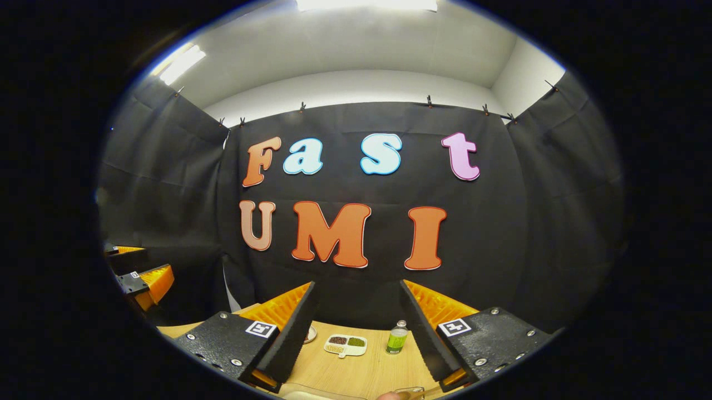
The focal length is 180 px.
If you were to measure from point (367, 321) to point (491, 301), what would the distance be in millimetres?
628

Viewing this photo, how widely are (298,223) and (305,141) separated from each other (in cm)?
48.6

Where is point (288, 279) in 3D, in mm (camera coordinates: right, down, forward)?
(-344, 430, 777)

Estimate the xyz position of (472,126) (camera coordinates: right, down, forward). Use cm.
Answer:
(66.1, -50.6, 77.6)

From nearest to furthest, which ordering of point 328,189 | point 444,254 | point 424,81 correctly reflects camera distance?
1. point 444,254
2. point 328,189
3. point 424,81

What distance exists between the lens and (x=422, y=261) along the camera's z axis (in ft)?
2.251

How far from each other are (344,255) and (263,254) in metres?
0.444

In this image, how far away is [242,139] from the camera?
94.5 centimetres

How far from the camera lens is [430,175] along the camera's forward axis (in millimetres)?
748

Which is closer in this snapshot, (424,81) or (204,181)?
(204,181)

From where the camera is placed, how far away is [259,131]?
93.2 cm

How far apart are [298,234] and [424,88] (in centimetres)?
165.6

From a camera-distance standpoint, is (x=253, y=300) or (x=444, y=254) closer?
(x=444, y=254)

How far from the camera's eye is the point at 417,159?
77.3 centimetres

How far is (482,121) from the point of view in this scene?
30.48 inches

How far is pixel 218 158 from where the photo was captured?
0.899 m

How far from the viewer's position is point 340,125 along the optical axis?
2.881 ft
